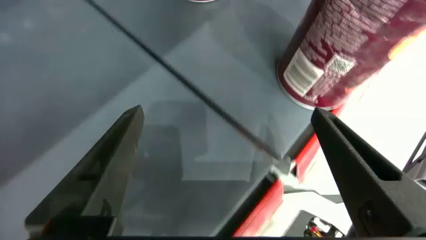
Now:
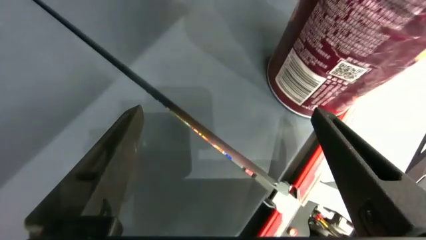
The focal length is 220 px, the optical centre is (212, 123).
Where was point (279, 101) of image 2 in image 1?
[285, 93]
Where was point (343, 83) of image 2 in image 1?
[337, 76]
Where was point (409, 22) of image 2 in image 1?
[381, 27]
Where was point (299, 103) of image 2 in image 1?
[303, 93]
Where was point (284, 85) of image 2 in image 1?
[291, 78]
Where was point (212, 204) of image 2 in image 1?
[225, 170]
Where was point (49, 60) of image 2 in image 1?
[95, 47]
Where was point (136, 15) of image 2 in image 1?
[169, 16]
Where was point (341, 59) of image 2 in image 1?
[336, 55]
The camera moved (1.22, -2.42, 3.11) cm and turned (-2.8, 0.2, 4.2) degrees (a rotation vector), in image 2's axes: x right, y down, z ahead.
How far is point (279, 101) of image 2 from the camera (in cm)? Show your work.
Match in image 1: (285, 93)
Lens distortion: small
Without the rotation = (285, 93) rotated by (2.8, -0.2, -4.2) degrees = (282, 77)
Shift in y = 77 − 101 = -24 px
Pixels from centre = 77 − 123 = -46 px
Depth = (focal length × move down − pixels from centre × move ahead) / shift = (220 × (-2.42) − (-46) × 3.11) / (-24) = (-532.4 − (-143.06)) / (-24) = -389.34 / (-24) = 16.2 cm
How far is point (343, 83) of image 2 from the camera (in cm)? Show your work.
Match in image 1: (337, 76)
Lens distortion: small
Without the rotation = (337, 76) rotated by (2.8, -0.2, -4.2) degrees = (333, 56)
Shift in y = 56 − 83 = -27 px
Pixels from centre = 56 − 123 = -67 px
Depth = (focal length × move down − pixels from centre × move ahead) / shift = (220 × (-2.42) − (-67) × 3.11) / (-27) = (-532.4 − (-208.37)) / (-27) = -324.03 / (-27) = 12.0 cm
